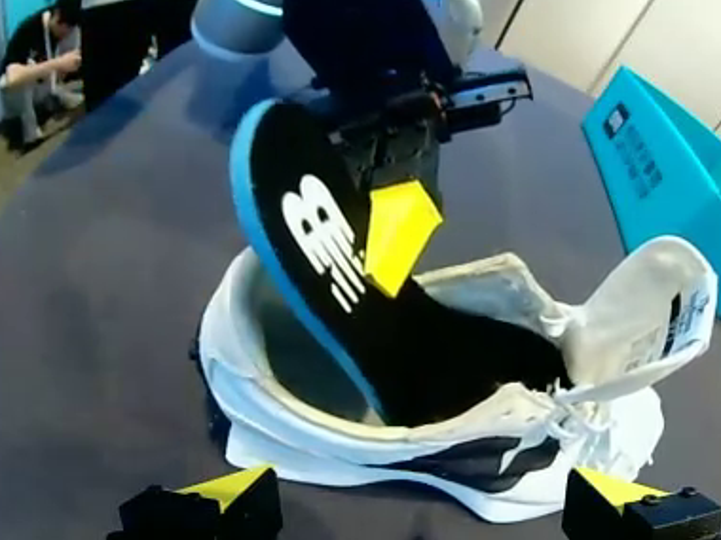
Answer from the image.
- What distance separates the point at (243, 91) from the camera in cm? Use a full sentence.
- From the lens, the point at (243, 91) is about 42.1 cm away.
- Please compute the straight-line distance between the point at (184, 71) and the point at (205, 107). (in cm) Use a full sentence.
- The distance separating the point at (184, 71) and the point at (205, 107) is roughly 11.3 cm.
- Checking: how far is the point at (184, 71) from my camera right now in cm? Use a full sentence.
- The camera sees the point at (184, 71) at a depth of 43.9 cm.
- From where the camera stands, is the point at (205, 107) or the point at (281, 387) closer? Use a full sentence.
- Checking the point at (205, 107) against the point at (281, 387), the one with less depth is the point at (281, 387).
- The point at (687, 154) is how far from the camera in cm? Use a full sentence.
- The camera sees the point at (687, 154) at a depth of 31.3 cm.
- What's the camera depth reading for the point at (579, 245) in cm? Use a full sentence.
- Measured from the camera, the point at (579, 245) is 37.2 cm away.
